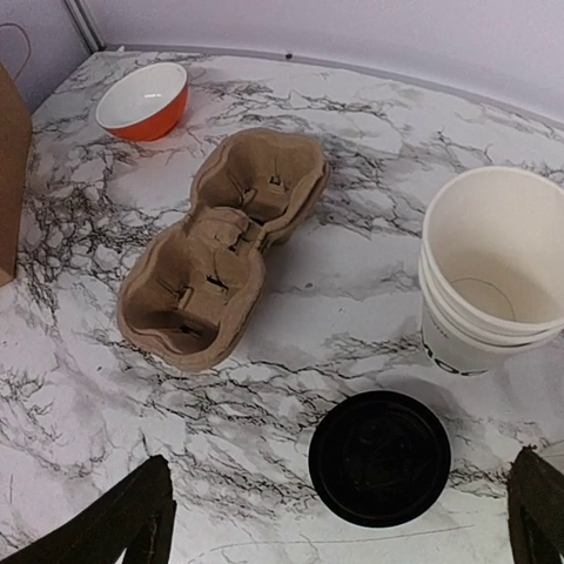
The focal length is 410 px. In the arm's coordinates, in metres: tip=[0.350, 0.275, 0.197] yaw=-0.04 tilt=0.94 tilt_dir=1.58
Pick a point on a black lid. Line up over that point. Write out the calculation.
Black lid: pixel (378, 461)
Where the gripper would land: (357, 480)
Offset right in the image ~ 0.016 m
Offset up in the image ~ 0.013 m
Image right, in the arm's axes = (cos(yaw), sin(yaw)) = (cos(-0.04), sin(-0.04)) = (0.999, -0.040)
Image up, in the arm's axes = (-sin(yaw), cos(yaw)) = (0.040, 0.999)
Move = offset right * image right + offset up * image up = 0.016 * (0.999, -0.040) + 0.013 * (0.040, 0.999) = (0.017, 0.012) m
New position = tip + move = (0.350, 0.275) + (0.017, 0.012) = (0.367, 0.287) m
Length of the move = sqrt(0.017**2 + 0.012**2) = 0.021 m
Lined up before the move (within 0.02 m)? 0.021 >= 0.02, so no
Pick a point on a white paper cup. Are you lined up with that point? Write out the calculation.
White paper cup: pixel (512, 252)
Where the gripper would land: (357, 480)
Offset right in the image ~ 0.102 m
Offset up in the image ~ 0.125 m
Image right, in the arm's axes = (cos(yaw), sin(yaw)) = (cos(-0.04), sin(-0.04)) = (0.999, -0.040)
Image up, in the arm's axes = (-sin(yaw), cos(yaw)) = (0.040, 0.999)
Move = offset right * image right + offset up * image up = 0.102 * (0.999, -0.040) + 0.125 * (0.040, 0.999) = (0.107, 0.121) m
New position = tip + move = (0.350, 0.275) + (0.107, 0.121) = (0.457, 0.396) m
Length of the move = sqrt(0.107**2 + 0.121**2) = 0.162 m
Lined up (within 0.02 m)? 0.162 >= 0.02, so no
